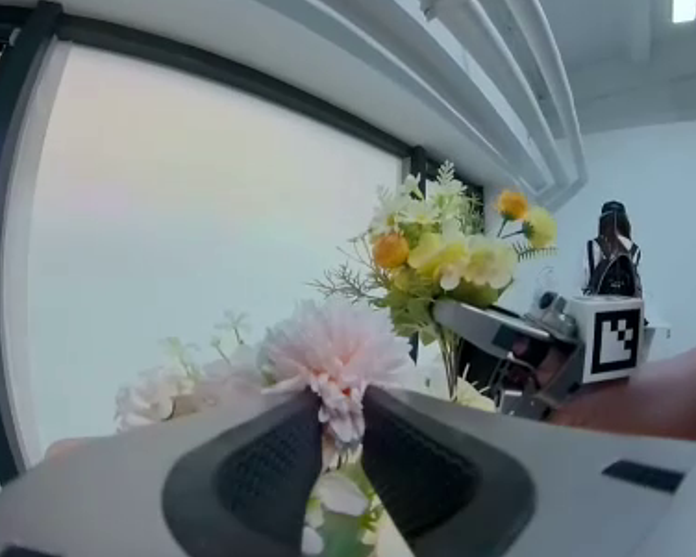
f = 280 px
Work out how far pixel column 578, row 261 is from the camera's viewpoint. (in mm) Approximately 2116 millimetres
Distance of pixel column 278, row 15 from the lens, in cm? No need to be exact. Approximately 53 centimetres
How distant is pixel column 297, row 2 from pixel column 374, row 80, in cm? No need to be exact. Approximately 36 centimetres
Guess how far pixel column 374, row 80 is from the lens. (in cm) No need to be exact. Approximately 82 centimetres
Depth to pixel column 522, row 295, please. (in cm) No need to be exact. Approximately 221 centimetres
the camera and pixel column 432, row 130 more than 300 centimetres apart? Nope
